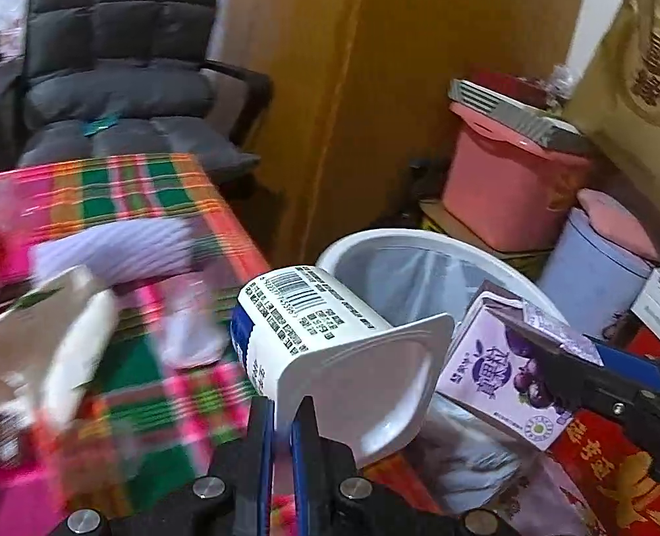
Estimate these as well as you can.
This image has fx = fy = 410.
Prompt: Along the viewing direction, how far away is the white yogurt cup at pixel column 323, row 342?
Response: 4.1 in.

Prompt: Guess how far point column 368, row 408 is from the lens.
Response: 4.9 in.

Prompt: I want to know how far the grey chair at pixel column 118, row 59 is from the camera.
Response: 27.5 in.

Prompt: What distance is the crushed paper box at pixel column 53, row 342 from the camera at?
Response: 6.9 in.

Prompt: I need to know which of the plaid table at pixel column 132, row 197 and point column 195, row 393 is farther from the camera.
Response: The plaid table at pixel column 132, row 197.

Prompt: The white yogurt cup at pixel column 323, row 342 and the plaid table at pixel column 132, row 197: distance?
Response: 12.9 in.

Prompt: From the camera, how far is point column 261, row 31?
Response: 31.3 in.

